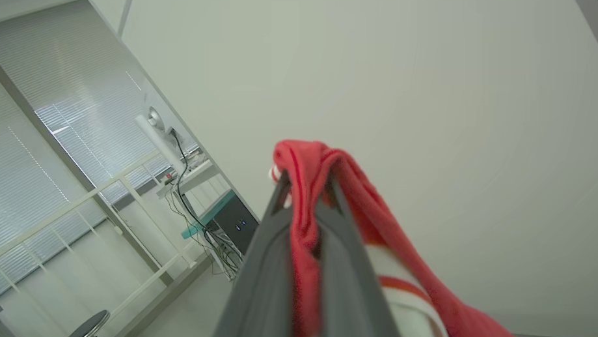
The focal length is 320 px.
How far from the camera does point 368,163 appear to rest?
699mm

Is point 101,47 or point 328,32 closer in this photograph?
point 328,32

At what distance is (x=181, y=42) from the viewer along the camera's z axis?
0.85 metres

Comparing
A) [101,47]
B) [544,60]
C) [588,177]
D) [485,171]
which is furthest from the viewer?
[101,47]

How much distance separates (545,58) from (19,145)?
3184 millimetres

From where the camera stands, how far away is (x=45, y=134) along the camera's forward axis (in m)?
2.49

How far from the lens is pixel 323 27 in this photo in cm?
57.1

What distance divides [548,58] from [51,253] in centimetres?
313.6

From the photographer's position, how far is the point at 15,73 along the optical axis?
2.41 metres

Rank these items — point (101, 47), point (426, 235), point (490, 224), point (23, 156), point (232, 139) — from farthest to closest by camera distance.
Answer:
point (101, 47) → point (23, 156) → point (232, 139) → point (426, 235) → point (490, 224)

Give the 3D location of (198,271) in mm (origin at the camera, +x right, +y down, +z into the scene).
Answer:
(-886, 906, 2917)

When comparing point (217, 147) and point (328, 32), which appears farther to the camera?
point (217, 147)

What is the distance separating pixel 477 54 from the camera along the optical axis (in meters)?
0.45

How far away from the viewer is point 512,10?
0.39m

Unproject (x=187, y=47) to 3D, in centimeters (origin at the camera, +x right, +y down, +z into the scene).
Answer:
(-30.1, -32.7, 84.9)

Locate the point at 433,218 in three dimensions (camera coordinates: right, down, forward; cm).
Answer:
(28.8, 10.6, 67.7)

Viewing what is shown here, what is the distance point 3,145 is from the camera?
237.6 centimetres

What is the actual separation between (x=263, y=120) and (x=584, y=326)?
82.2 cm

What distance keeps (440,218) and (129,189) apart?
8.896ft

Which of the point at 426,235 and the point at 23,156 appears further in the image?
the point at 23,156

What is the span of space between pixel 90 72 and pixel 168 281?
191.7cm

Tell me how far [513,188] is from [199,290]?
101.71 inches

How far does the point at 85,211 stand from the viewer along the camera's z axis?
103.27 inches
